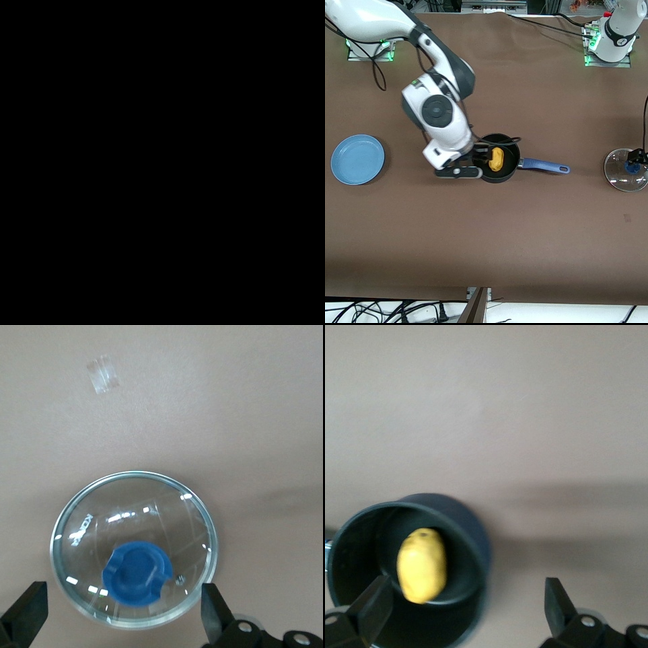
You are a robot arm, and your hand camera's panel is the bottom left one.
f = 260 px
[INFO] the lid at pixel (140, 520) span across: 0.167 metres
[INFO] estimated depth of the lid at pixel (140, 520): 0.267 metres
